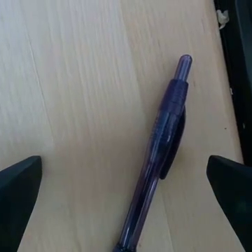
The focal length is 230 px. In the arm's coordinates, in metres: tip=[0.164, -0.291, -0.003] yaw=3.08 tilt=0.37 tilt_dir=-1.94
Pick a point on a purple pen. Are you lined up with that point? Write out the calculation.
Purple pen: at (160, 149)
Spot straight below the gripper: (121, 166)
Gap right in the picture ≈ 0.015 m
Gap up in the picture ≈ 0.009 m
Picture right, in the arm's axes = (cos(yaw), sin(yaw)) = (cos(3.08), sin(3.08)) = (-0.998, 0.062)
Picture up, in the arm's axes = (-sin(yaw), cos(yaw)) = (-0.062, -0.998)
Move = gap right × picture right + gap up × picture up = 0.015 × (-0.998, 0.062) + 0.009 × (-0.062, -0.998) = (-0.016, -0.008) m
Goal = tip + move = (0.164, -0.291) + (-0.016, -0.008) = (0.148, -0.299) m
Distance to move = √((-0.016)² + (-0.008)²) = 0.018 m
Lined up (within 0.02 m)? 0.018 < 0.02, so yes
